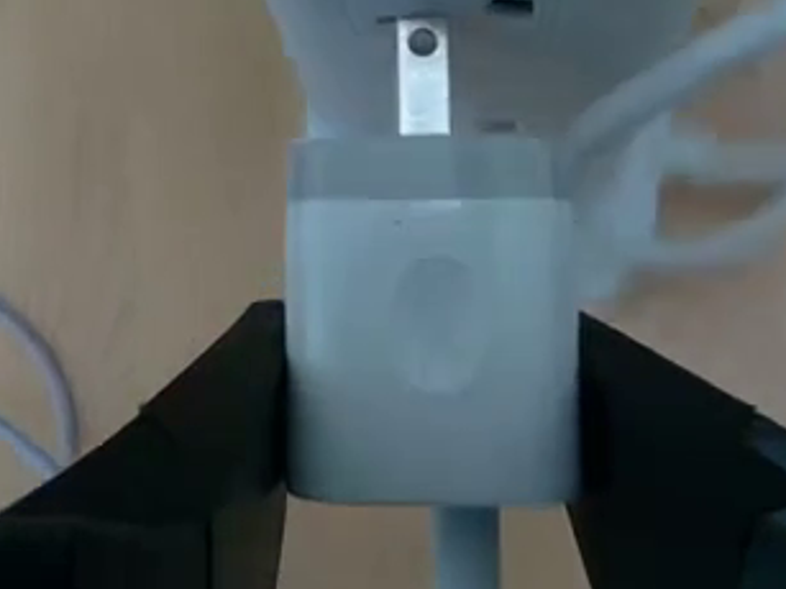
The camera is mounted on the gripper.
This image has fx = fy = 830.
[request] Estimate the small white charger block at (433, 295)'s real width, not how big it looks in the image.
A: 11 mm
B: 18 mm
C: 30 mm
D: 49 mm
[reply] C: 30 mm
